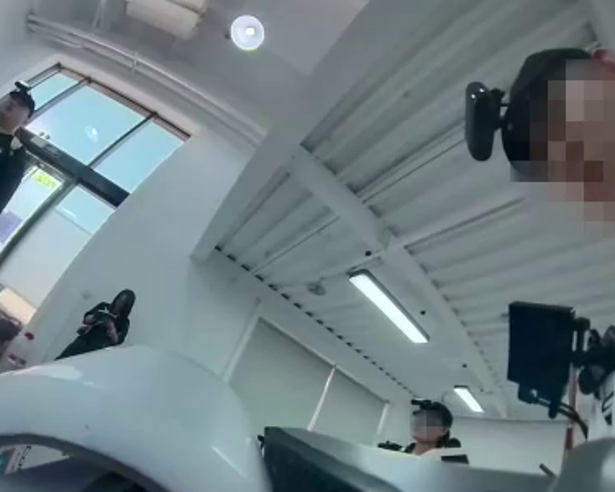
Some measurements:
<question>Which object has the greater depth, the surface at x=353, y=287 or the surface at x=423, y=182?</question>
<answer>surface at x=353, y=287</answer>
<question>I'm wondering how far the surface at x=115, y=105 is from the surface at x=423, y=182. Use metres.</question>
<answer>5.17</answer>
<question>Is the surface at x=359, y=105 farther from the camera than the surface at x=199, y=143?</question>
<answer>No.</answer>
